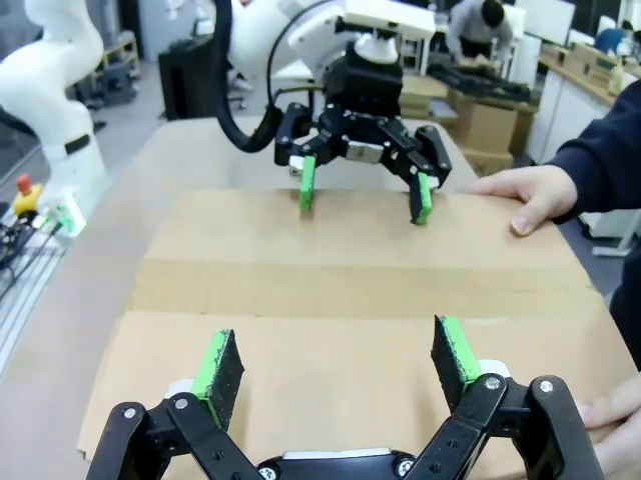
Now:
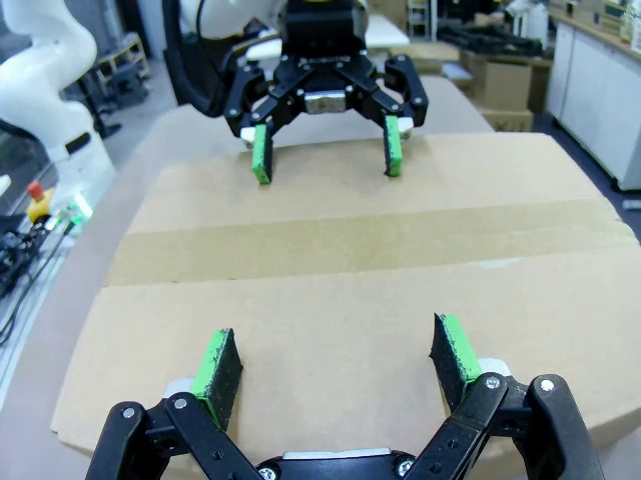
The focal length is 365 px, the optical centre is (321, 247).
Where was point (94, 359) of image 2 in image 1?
[131, 382]
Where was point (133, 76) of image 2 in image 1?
[124, 75]
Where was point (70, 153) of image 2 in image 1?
[68, 153]
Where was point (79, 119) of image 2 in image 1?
[82, 120]
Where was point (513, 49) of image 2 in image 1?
[501, 93]
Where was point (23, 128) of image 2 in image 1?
[24, 122]
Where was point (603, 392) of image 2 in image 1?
hidden
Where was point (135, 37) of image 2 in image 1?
[131, 36]
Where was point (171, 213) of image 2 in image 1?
[196, 244]
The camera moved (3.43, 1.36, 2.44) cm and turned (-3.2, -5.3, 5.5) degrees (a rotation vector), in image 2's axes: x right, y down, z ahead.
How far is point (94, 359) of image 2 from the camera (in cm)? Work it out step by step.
Match in image 1: (131, 382)
Lens distortion: too large to triangulate
Estimated depth ≈ 14.7 cm
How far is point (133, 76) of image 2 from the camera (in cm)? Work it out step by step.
Match in image 1: (124, 75)
Lens distortion: too large to triangulate
Estimated depth ≈ 317.6 cm
